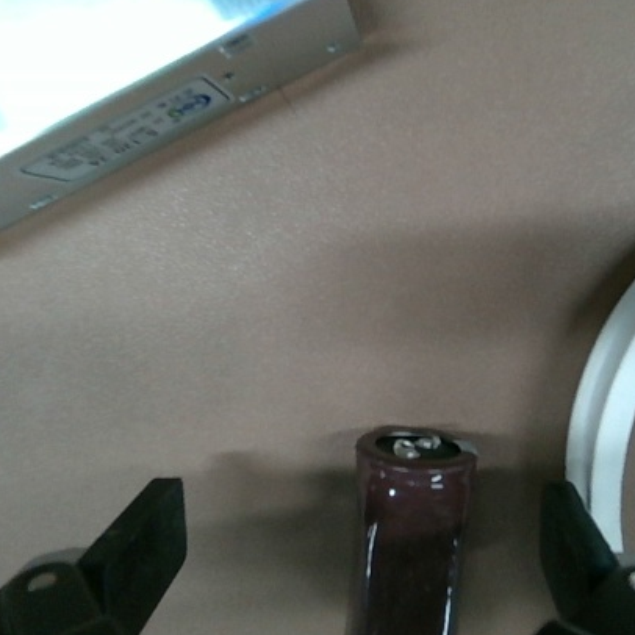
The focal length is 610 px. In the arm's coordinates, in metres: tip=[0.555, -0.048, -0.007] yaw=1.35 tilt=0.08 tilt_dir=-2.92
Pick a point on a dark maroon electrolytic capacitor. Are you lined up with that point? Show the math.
Dark maroon electrolytic capacitor: pixel (412, 530)
Spot straight below the gripper: (362, 514)
Gap right in the picture ~ 0.014 m
Gap up in the picture ~ 0.006 m (as if seen from straight overhead; perspective puts the point's pixel below the landing spot)
Picture right, in the arm's axes = (cos(yaw), sin(yaw)) = (cos(1.35), sin(1.35)) = (0.219, 0.976)
Picture up, in the arm's axes = (-sin(yaw), cos(yaw)) = (-0.976, 0.219)
Move = gap right * picture right + gap up * picture up = 0.014 * (0.219, 0.976) + 0.006 * (-0.976, 0.219) = (-0.003, 0.015) m
Goal = tip + move = (0.555, -0.048) + (-0.003, 0.015) = (0.552, -0.033) m
Length of the move = sqrt((-0.003)**2 + 0.015**2) = 0.015 m
Lined up (within 0.02 m)? 0.015 < 0.02, so yes
